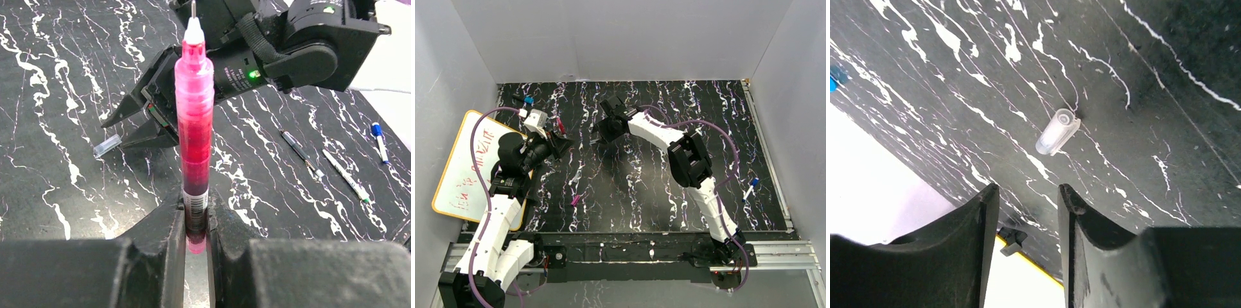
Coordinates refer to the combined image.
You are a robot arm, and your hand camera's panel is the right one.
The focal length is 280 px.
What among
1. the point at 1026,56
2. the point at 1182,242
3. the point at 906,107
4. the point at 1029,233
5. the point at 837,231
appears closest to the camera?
the point at 1182,242

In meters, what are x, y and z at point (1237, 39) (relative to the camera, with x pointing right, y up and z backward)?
(0.062, 0.035, -0.083)

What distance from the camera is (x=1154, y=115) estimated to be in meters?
0.122

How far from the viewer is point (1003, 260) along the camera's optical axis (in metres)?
0.373

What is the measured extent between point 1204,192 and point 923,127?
0.908 feet

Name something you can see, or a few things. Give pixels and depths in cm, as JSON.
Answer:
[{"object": "grey cap", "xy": [1056, 132], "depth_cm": 15.4}]

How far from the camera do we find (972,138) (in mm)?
256

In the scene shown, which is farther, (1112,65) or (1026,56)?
(1026,56)

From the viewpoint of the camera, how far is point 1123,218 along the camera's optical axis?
20.4 centimetres

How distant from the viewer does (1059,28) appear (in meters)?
0.118

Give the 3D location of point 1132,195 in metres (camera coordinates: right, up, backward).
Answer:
(0.062, -0.026, -0.176)

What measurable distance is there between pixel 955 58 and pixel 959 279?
0.143m

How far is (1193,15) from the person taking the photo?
86mm

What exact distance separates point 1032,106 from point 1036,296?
32.9 centimetres

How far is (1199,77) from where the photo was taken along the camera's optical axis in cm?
9.8

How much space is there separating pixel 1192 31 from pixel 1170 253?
0.084 m

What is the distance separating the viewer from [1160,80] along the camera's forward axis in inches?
4.25

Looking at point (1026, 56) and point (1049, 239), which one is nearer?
point (1026, 56)
